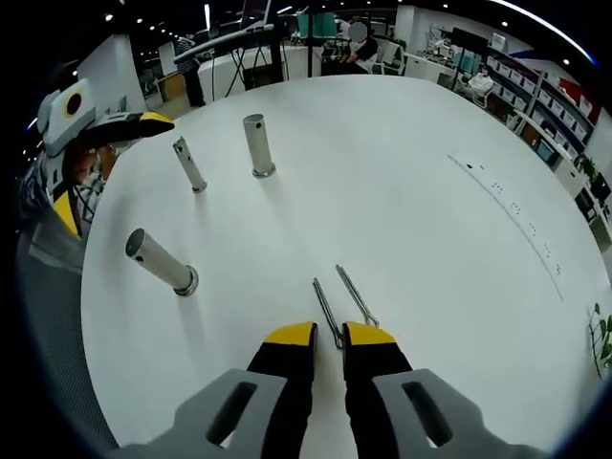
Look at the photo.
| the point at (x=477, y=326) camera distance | 11.4 centimetres |
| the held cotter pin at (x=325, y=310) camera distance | 13.0 centimetres |
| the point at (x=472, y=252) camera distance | 15.2 centimetres |
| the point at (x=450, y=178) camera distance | 21.0 centimetres |
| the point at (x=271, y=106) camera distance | 31.9 centimetres |
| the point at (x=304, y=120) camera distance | 27.8 centimetres |
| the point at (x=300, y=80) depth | 43.5 centimetres |
